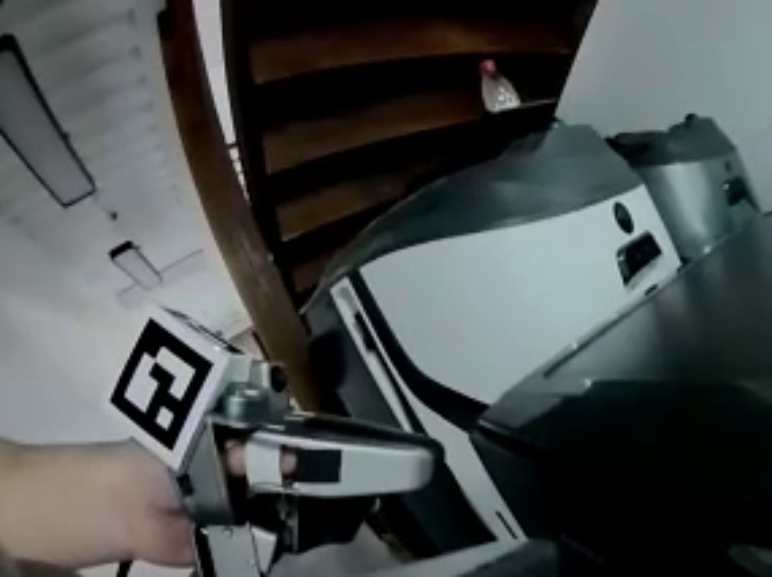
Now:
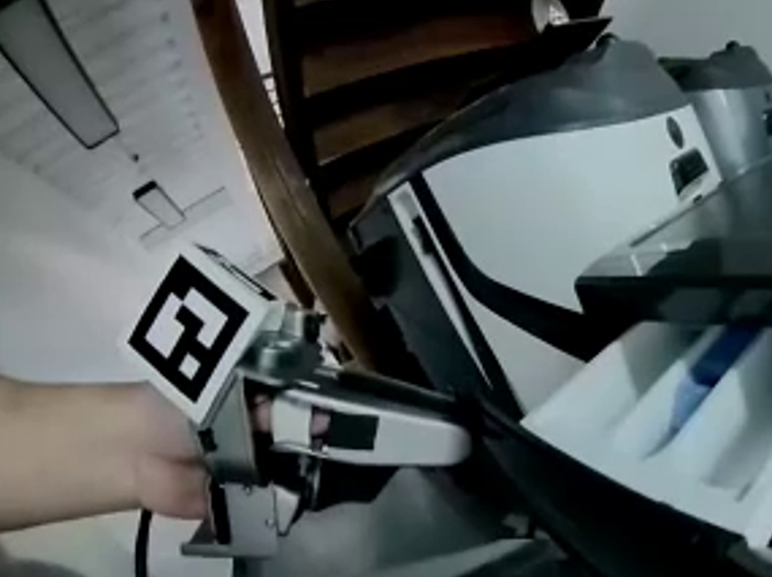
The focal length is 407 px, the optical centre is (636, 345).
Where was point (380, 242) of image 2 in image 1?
[326, 334]
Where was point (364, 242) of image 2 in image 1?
[312, 332]
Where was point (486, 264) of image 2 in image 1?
[424, 363]
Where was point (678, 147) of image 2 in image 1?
[627, 233]
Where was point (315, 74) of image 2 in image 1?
[277, 151]
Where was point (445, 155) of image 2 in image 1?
[381, 252]
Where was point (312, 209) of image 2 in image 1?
[275, 285]
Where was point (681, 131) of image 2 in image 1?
[630, 215]
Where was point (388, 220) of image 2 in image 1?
[332, 314]
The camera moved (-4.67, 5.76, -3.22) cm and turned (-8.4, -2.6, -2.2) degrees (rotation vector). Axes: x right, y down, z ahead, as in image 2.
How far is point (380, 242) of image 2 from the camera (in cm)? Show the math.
In image 1: (326, 334)
Lens distortion: too large to triangulate
Depth by eye ≈ 68.0 cm
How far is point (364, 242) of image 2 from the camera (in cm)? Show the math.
In image 1: (312, 332)
Lens distortion: too large to triangulate
Depth by eye ≈ 72.0 cm
